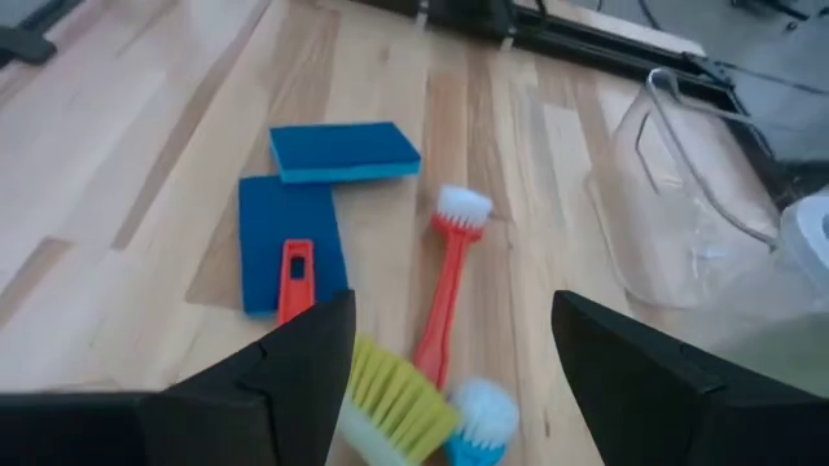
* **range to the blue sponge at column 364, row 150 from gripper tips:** 24 centimetres
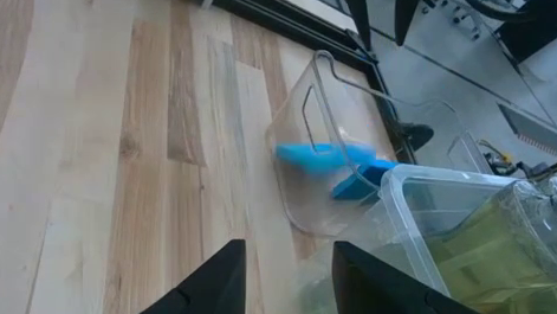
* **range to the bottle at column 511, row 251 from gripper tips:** 18 centimetres
